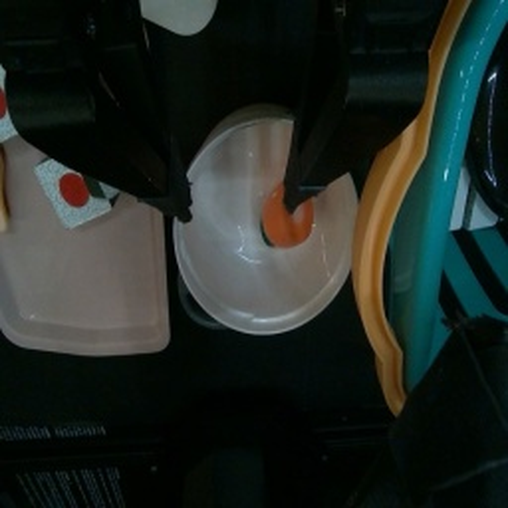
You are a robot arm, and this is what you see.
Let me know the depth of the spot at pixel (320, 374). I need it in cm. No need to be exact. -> 35
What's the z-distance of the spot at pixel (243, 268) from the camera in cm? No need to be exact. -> 26
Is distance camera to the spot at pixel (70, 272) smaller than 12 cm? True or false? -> false
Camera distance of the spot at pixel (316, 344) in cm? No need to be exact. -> 34
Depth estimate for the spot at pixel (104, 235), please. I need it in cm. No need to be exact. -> 27
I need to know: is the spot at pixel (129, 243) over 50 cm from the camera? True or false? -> false
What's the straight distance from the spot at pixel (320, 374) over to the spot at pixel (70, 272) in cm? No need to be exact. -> 27
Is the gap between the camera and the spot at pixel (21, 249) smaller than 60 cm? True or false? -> true
